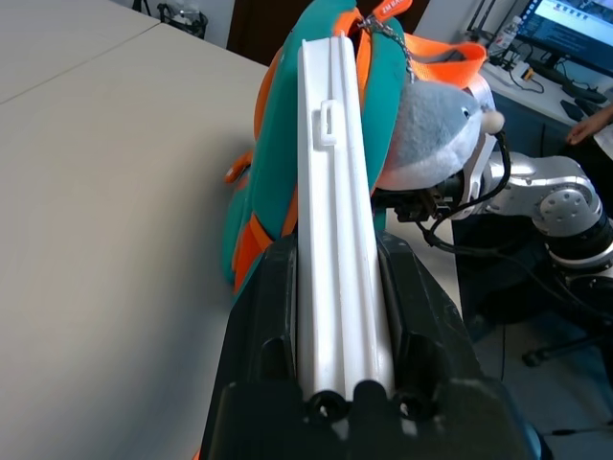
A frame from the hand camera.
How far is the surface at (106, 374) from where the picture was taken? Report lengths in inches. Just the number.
10.7
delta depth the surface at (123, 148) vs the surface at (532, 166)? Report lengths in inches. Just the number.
2.7
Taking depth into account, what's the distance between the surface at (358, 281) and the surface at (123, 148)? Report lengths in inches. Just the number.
16.3
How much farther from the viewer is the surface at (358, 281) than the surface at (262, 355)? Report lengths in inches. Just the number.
0.9
